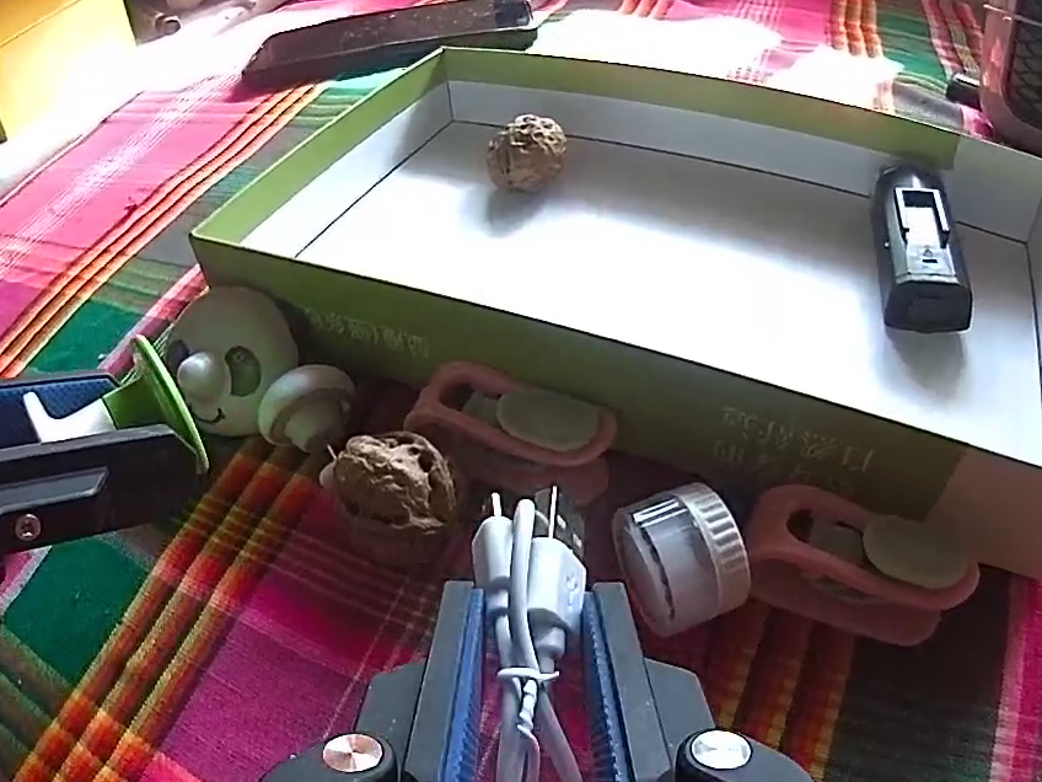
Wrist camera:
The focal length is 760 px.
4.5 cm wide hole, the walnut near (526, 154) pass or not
Yes.
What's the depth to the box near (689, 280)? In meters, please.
0.221 m.
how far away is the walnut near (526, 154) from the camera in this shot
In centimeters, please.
24.3 cm.
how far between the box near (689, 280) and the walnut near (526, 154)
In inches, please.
2.8 in.
